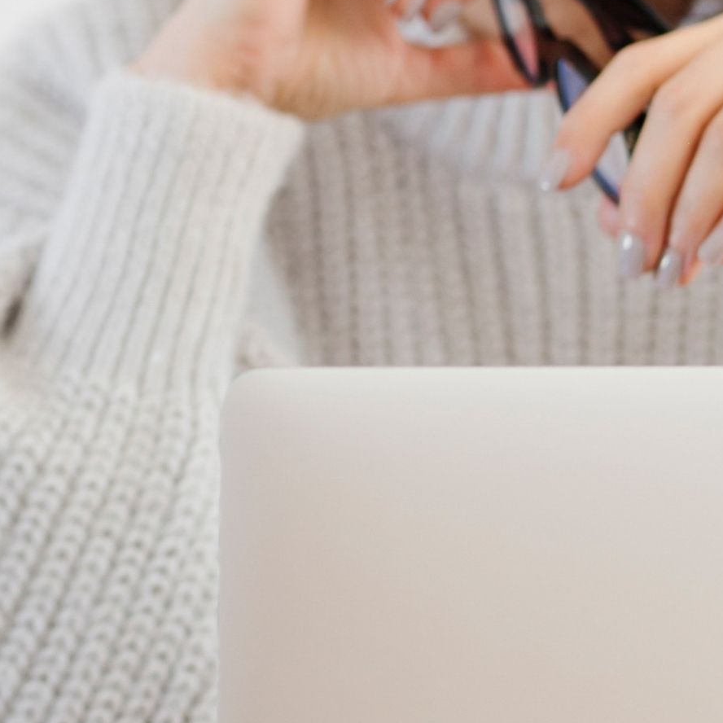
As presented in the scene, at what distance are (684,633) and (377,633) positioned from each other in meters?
0.06

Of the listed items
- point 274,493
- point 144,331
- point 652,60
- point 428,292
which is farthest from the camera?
point 428,292

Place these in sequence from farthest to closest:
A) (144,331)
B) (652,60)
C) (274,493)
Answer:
(144,331) > (652,60) > (274,493)

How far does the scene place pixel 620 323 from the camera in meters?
1.04

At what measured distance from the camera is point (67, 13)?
3.40 feet

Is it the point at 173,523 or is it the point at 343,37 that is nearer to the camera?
the point at 173,523

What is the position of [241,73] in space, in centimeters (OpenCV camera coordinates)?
(-6, -15, 87)

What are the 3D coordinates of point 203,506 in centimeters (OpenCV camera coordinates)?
(-7, 7, 75)

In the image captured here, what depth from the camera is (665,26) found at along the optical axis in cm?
83

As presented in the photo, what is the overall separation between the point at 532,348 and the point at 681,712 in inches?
28.1

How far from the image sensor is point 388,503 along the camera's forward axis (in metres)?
0.34

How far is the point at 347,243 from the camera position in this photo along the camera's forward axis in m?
1.06

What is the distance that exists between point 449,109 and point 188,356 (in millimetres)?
351

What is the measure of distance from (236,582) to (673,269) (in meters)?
0.38

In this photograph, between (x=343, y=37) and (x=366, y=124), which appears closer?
(x=343, y=37)

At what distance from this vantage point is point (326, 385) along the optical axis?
13.9 inches

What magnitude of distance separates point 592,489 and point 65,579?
424 mm

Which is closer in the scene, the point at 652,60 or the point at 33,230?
the point at 652,60

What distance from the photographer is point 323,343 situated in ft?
3.43

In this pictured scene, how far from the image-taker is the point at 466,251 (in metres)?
1.07

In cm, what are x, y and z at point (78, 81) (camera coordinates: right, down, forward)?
(-17, -17, 99)

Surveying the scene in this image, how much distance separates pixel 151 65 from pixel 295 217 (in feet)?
0.68

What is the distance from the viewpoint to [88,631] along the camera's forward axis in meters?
0.72
